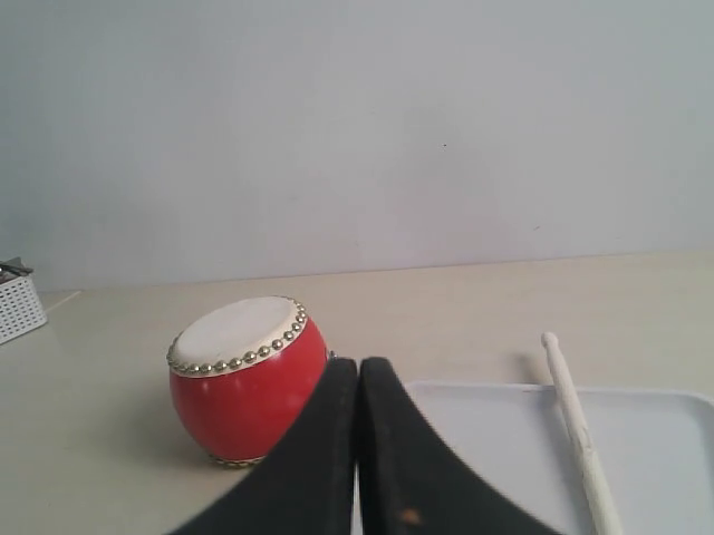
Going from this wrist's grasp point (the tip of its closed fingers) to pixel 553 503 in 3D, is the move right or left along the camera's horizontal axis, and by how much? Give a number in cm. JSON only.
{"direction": "right", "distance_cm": 12.4}

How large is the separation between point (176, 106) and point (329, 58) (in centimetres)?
24.0

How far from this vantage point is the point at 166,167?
811 millimetres

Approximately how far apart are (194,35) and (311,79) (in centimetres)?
16.5

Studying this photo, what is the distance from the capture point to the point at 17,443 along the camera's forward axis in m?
0.58

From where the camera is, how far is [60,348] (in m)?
0.80

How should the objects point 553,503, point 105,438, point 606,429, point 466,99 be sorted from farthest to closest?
1. point 466,99
2. point 105,438
3. point 606,429
4. point 553,503

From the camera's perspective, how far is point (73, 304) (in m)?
0.96

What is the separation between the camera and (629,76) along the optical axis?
1.821 feet

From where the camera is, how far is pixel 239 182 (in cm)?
77.9

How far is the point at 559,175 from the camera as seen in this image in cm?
62.2

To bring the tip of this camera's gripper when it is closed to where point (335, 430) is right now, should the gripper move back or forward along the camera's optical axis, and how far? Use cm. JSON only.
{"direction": "back", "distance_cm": 3.5}

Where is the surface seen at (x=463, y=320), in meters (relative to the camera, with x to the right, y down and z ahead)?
(0.115, 0.083, 0.584)

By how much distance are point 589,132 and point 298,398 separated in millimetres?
416

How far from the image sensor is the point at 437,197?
0.69 m

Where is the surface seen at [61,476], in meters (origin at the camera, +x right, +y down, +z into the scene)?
(-0.269, 0.215, 0.509)

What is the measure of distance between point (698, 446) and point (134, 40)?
75.1cm

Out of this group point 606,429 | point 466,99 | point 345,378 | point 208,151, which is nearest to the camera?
point 345,378

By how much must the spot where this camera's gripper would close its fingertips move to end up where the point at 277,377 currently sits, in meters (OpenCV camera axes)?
(-0.058, 0.064, 0.280)

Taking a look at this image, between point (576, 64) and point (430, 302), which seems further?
point (430, 302)

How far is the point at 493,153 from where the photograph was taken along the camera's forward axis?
0.64 meters

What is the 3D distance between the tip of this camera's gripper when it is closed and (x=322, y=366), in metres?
0.33

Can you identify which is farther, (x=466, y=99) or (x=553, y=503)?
(x=466, y=99)

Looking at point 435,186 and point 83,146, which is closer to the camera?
point 435,186

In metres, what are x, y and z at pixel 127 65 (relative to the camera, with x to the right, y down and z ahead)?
(-0.309, -0.242, 0.754)

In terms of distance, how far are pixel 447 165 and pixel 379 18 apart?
184 mm

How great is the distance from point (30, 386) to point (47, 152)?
14.85 inches
